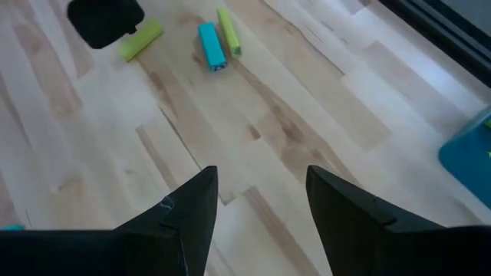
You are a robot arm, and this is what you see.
Determine if the end effector, advanced 38 cm along its pointing direction, would still be short of the yellow-green block near <136, 41>. -> no
How far vertically does the yellow-green block near <136, 41> sit from the gripper's forward line, in the gripper's own frame? -> up: 5.8 cm
Should the hand be moved left or right to match up with the yellow-green block near <136, 41>? -> left
